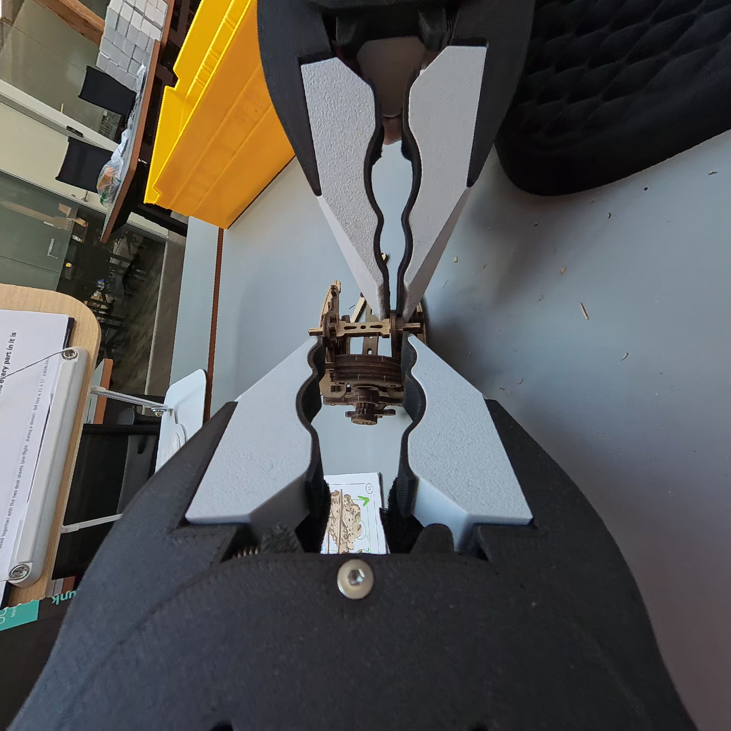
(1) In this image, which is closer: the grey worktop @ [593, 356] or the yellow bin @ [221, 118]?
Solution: the grey worktop
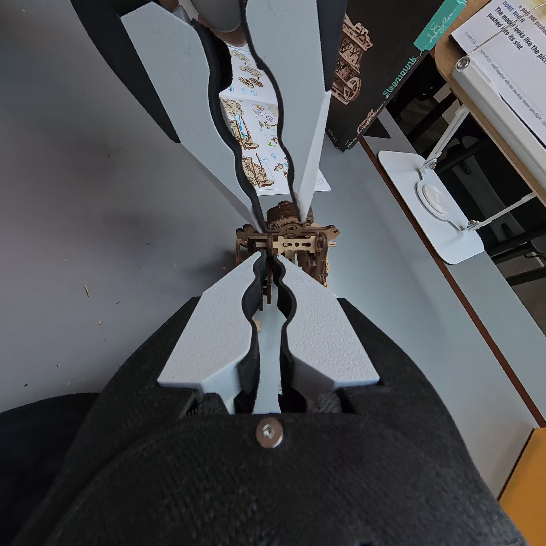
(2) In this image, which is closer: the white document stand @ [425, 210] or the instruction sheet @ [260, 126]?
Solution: the instruction sheet
